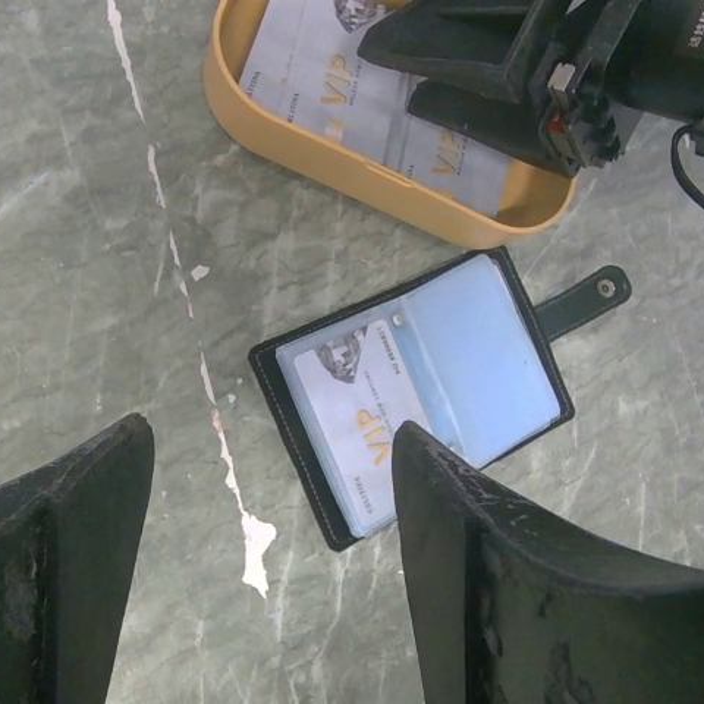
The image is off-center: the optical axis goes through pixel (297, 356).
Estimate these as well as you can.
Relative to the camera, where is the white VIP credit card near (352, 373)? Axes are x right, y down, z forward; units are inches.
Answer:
(1.0, 0.3, 11.9)
